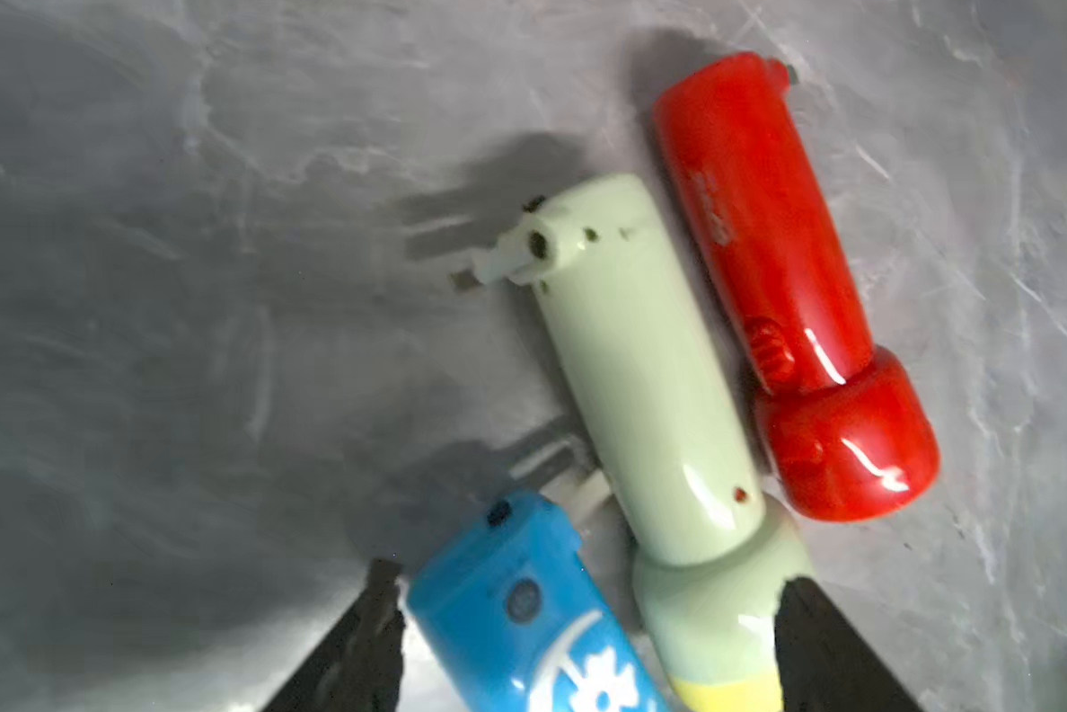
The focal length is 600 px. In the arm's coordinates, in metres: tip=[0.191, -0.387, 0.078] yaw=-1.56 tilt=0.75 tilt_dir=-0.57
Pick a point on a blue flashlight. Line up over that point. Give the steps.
Blue flashlight: at (525, 636)
Going straight down, the gripper lands at: (524, 545)
Gap right in the image ≈ 0.000 m
Gap up in the image ≈ -0.017 m
Image right, in the arm's axes = (cos(yaw), sin(yaw)) = (cos(-1.56), sin(-1.56)) = (0.011, -1.000)
Image up, in the arm's axes = (-sin(yaw), cos(yaw)) = (1.000, 0.011)
Move = gap right × image right + gap up × image up = 0.000 × (0.011, -1.000) + (-0.017) × (1.000, 0.011) = (-0.017, 0.000) m
Target = tip + move = (0.191, -0.387) + (-0.017, 0.000) = (0.174, -0.387) m
Length of the move = √((-0.017)² + 0.000²) = 0.017 m
Lined up before the move (within 0.02 m)? 0.017 < 0.02, so yes
